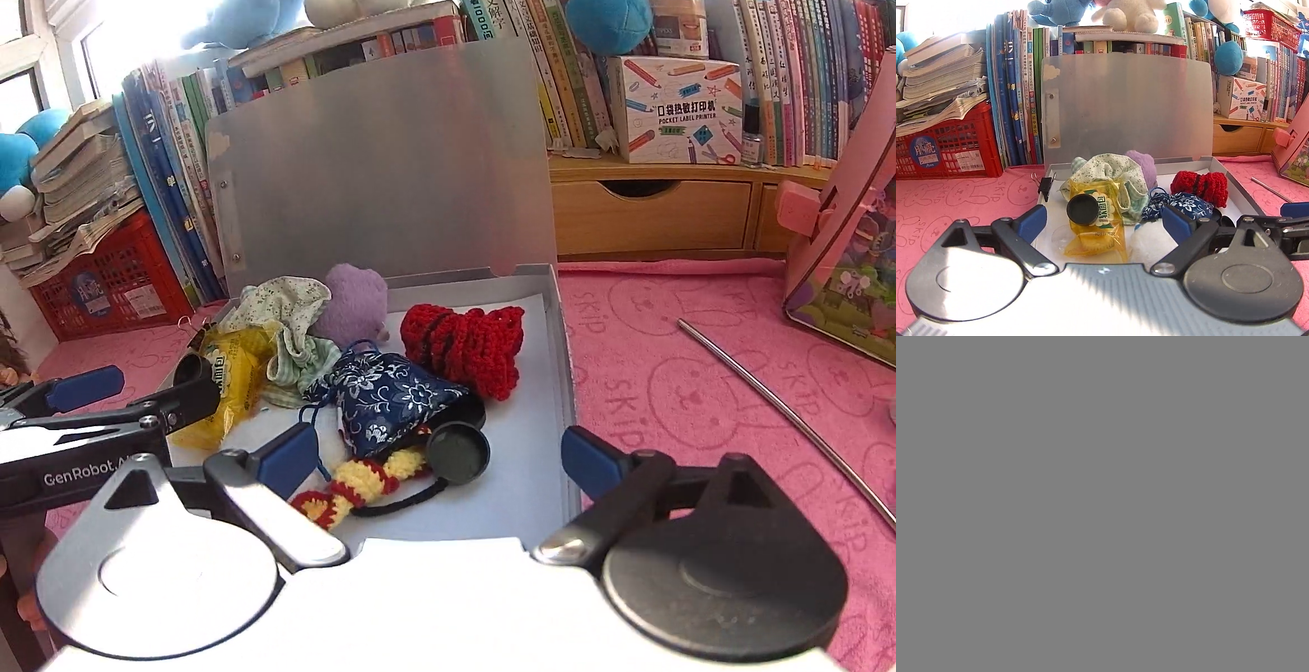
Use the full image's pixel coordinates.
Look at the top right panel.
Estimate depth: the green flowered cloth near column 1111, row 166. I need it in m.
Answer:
0.294
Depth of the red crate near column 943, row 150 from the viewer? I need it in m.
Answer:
0.318
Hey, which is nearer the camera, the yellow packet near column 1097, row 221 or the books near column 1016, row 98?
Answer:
yellow packet
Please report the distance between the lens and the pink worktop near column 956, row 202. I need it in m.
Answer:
0.285
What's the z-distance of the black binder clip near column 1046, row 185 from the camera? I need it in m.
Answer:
0.279
